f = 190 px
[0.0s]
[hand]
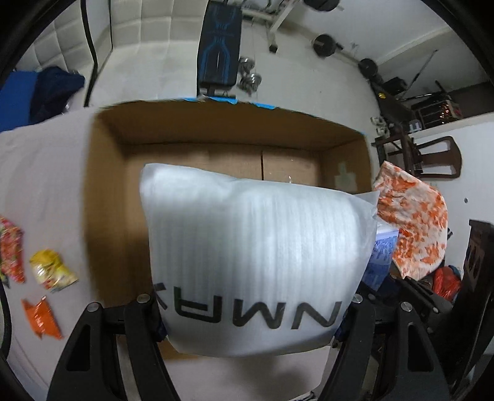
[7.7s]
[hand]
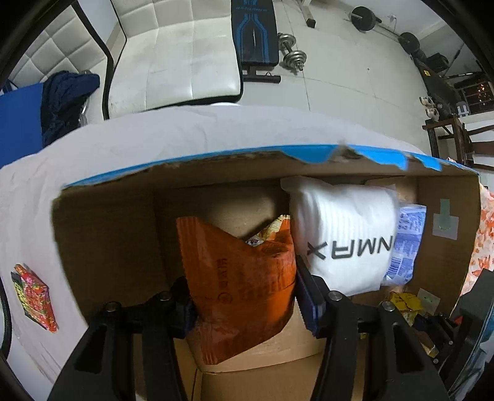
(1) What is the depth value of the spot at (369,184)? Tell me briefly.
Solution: It's about 16.8 centimeters away.
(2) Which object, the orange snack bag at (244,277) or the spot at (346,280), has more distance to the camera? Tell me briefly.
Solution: The farther one is the spot at (346,280).
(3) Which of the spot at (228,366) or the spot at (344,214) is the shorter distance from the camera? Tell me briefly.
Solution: The spot at (344,214) is closest.
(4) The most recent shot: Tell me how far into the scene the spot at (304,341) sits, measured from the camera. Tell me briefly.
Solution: It's roughly 18.6 centimeters from the lens.
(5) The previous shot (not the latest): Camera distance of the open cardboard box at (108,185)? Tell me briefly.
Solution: Approximately 15.7 centimeters.
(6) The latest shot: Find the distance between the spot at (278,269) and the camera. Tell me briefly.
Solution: 8.1 centimeters.
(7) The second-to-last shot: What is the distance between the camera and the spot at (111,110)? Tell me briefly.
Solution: Somewhere near 12.0 centimeters.
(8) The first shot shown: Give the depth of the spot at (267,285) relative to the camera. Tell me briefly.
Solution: It's about 6.4 centimeters away.
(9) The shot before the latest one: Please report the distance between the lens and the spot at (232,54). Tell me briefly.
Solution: Roughly 88.4 centimeters from the viewpoint.
